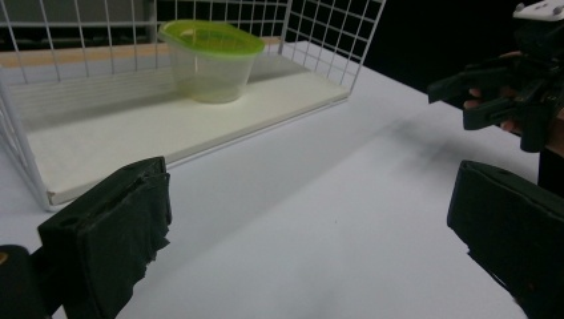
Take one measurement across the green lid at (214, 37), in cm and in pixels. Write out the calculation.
True span ≈ 10.7 cm
Edges: (158, 32), (263, 43)
Apparent span = √((263 - 158)² + (43 - 32)²) = 106 px
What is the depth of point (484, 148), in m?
0.423
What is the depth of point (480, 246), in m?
0.078
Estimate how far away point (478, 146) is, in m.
0.421
